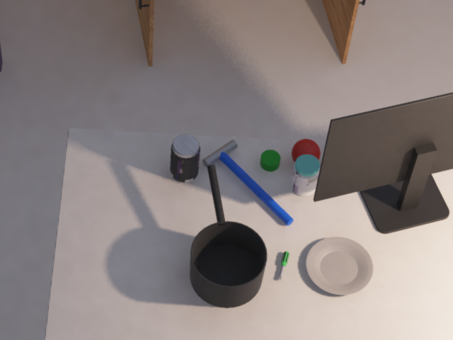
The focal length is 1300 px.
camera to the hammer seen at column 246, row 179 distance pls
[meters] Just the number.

3.61

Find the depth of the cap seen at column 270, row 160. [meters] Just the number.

3.65

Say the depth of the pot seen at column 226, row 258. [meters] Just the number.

3.49

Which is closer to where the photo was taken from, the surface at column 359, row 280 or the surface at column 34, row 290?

surface at column 359, row 280

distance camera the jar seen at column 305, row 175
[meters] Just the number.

3.54

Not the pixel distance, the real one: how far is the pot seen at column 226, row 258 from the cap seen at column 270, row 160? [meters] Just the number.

0.34

